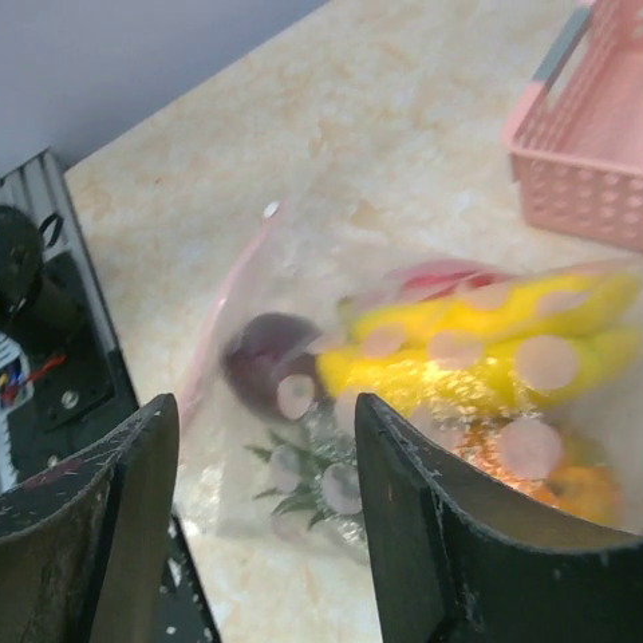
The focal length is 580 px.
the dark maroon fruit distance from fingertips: 0.209 m
